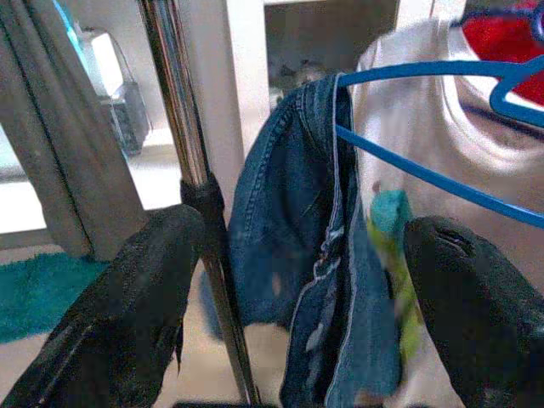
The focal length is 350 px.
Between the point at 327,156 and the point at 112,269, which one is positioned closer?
the point at 112,269

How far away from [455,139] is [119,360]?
318 millimetres

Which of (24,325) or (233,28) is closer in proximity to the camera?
(233,28)

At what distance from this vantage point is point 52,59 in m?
0.785

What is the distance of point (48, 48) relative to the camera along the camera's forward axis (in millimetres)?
774

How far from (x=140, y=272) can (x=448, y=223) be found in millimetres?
74

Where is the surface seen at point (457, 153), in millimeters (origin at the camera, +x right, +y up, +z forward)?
(165, 46, 307)

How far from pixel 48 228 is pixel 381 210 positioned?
3.505 feet

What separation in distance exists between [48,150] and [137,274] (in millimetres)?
1041

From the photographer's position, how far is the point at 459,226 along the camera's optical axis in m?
0.084

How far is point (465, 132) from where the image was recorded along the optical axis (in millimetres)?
296

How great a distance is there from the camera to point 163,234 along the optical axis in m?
0.080

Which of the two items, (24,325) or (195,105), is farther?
(24,325)

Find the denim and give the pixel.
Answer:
(315, 254)

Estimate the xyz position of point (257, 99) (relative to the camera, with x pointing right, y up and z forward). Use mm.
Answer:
(-34, 206, 674)

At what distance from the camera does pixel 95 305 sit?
6.0 cm

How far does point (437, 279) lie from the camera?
0.084 metres

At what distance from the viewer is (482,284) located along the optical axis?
0.224 ft
